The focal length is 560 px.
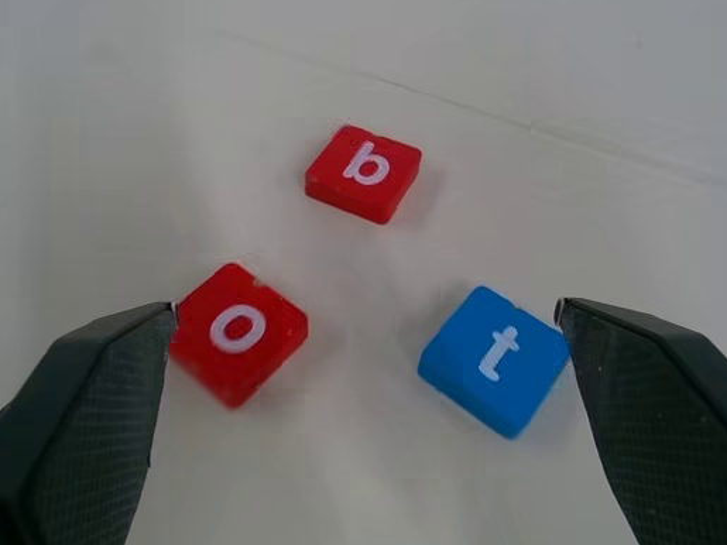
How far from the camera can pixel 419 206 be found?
18.7 cm

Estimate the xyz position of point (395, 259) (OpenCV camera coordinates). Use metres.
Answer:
(0.010, -0.004, 0.175)

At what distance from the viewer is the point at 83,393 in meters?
0.066

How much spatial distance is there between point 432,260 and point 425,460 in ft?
0.205

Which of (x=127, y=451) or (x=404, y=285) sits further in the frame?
(x=404, y=285)

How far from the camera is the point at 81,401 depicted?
0.065m

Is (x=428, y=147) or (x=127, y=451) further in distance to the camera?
(x=428, y=147)

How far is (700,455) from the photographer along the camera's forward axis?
66mm

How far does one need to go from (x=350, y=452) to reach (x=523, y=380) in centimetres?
4.7

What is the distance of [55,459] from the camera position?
0.059 m

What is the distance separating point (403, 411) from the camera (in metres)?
0.146

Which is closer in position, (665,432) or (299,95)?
(665,432)

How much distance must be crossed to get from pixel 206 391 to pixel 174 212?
7.0cm

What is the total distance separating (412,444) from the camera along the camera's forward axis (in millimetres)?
141

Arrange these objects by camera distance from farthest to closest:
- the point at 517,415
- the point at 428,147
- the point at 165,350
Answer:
the point at 428,147 > the point at 517,415 > the point at 165,350

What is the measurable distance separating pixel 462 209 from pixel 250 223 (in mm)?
70

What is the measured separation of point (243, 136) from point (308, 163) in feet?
0.097

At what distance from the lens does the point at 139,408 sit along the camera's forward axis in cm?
8.3

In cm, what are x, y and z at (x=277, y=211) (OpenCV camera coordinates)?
(-2.9, -2.1, 18.8)

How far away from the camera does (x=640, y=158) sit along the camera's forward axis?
0.199 meters

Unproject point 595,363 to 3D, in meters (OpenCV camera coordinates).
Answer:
(0.039, 0.015, 0.094)

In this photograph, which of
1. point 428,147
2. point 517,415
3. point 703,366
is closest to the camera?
point 703,366

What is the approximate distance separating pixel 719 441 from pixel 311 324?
11.3 cm
